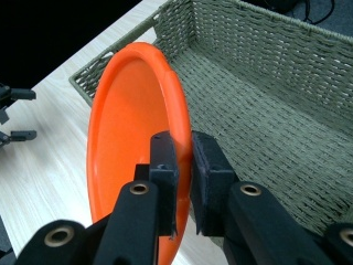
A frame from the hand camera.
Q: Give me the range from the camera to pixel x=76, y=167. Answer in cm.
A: roughly 41.8 cm
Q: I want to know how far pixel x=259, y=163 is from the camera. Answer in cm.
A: roughly 35.3 cm
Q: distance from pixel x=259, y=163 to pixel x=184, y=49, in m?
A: roughly 0.274 m
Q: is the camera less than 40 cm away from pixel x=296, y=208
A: yes
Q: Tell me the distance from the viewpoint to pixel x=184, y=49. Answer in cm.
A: roughly 49.1 cm
